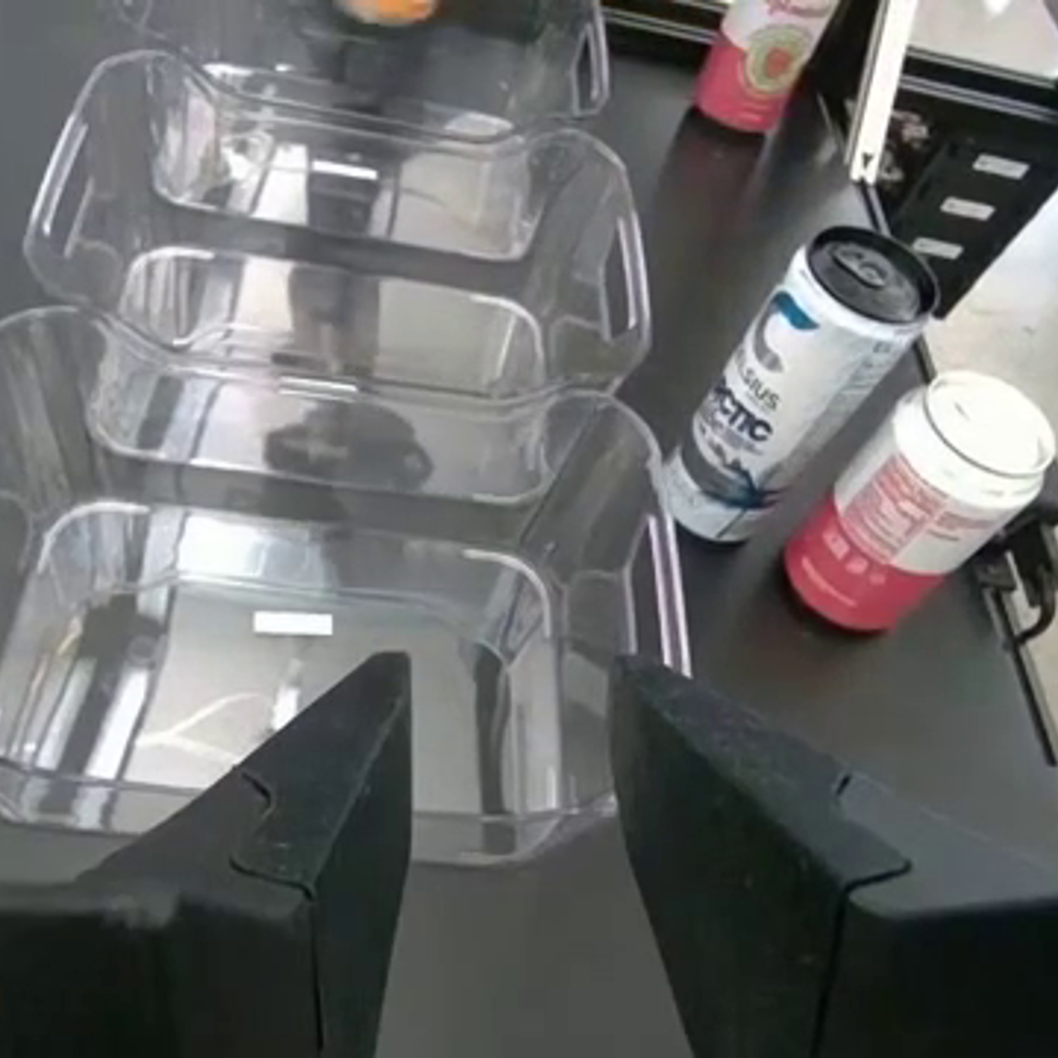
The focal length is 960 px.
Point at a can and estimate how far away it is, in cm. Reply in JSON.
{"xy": [944, 474], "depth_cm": 37.1}
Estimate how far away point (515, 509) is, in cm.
45.3
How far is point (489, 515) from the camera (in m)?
0.452
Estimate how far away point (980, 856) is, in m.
0.062
